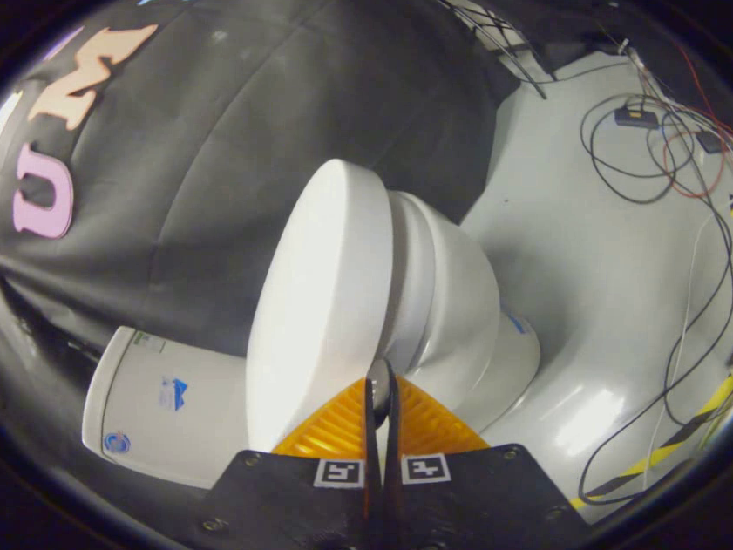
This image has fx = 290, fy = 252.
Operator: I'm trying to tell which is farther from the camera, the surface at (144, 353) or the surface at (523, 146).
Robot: The surface at (523, 146).
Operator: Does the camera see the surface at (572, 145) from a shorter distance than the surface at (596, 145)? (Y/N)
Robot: N.
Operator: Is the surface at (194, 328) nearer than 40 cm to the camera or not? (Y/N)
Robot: N.
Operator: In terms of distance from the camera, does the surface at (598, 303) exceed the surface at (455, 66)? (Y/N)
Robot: N.
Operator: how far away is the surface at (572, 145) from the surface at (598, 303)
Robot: 45 cm.
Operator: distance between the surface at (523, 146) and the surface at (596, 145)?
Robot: 25 cm.
